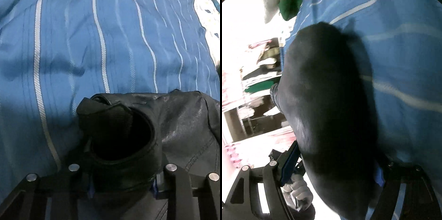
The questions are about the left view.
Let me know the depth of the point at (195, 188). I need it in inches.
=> It's about 2.6 in away.
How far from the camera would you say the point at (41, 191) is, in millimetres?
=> The camera is 67 mm from the point at (41, 191).
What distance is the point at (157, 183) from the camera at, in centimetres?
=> That's 7.5 cm.
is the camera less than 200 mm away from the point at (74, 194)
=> yes
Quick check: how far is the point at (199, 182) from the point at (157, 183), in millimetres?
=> Roughly 28 mm in a straight line.
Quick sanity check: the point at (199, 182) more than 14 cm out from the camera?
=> no
